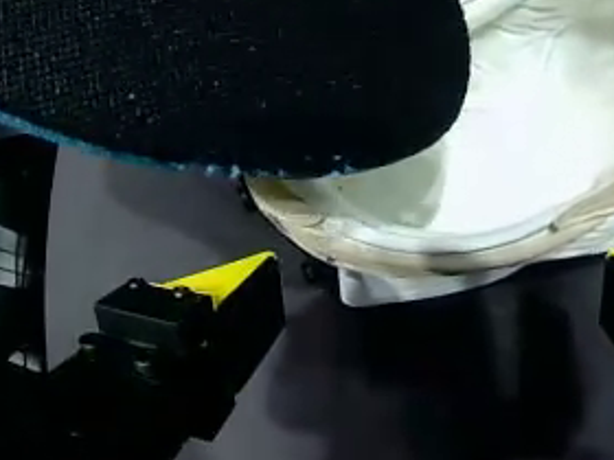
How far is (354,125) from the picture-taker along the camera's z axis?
79mm

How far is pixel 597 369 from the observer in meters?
0.169

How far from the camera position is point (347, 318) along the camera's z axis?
21.0cm

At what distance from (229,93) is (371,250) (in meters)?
0.070

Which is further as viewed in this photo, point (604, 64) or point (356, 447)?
point (356, 447)

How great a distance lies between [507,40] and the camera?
0.465 feet

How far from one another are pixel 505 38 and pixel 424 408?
0.518 feet

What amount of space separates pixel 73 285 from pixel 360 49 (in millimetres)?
258

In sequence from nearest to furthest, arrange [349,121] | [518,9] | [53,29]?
[53,29] < [349,121] < [518,9]

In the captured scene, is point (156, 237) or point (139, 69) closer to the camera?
point (139, 69)

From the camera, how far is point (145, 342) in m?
0.078

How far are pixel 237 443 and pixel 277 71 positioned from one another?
7.93 inches

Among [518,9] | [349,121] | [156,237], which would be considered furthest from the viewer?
[156,237]

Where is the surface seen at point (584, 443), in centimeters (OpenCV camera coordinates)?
(10.9, 10.5, 16.5)

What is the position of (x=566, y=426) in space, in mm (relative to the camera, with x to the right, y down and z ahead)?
(102, 95, 170)

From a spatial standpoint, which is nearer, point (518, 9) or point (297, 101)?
point (297, 101)

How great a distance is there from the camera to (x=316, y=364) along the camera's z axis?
8.31 inches

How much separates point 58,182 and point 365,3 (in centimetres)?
27.9

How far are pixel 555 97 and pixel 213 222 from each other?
0.174m

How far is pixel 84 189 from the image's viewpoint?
0.911ft

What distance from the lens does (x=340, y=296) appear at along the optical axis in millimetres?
212

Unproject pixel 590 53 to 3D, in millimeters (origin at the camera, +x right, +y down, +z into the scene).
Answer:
(109, -65, 145)

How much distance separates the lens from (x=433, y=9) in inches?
3.49
